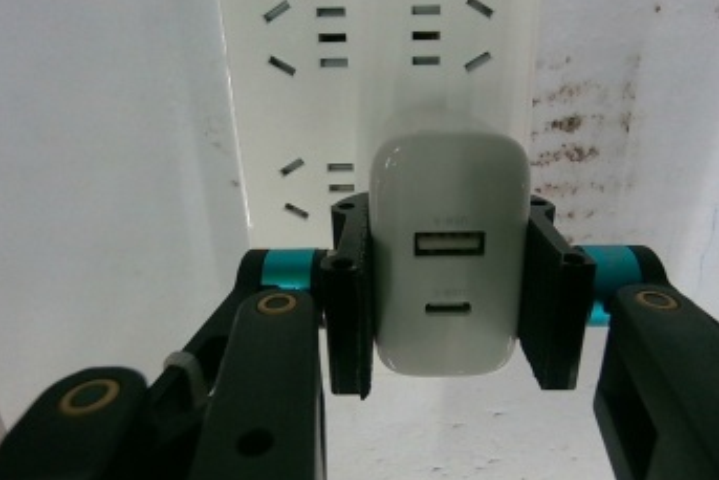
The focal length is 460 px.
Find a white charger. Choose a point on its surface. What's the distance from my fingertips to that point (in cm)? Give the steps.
Where the fingertips would meet: at (429, 256), depth ≈ 11.2 cm
White charger: at (451, 172), depth ≈ 8.8 cm
Forward = object depth − fingertip depth = 8.8 − 11.2 = -2.4 cm
Right of the fingertips ≈ 0.2 cm
Down from the fingertips ≈ -1.7 cm
Total distance = √(forward² + right² + down²) = √((-2.4)² + 0.2² + (-1.7)²) = 2.9 cm
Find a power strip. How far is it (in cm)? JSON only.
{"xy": [355, 51], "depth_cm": 12.4}
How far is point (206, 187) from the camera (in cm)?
16.6
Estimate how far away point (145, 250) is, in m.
0.175
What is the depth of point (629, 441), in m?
0.069
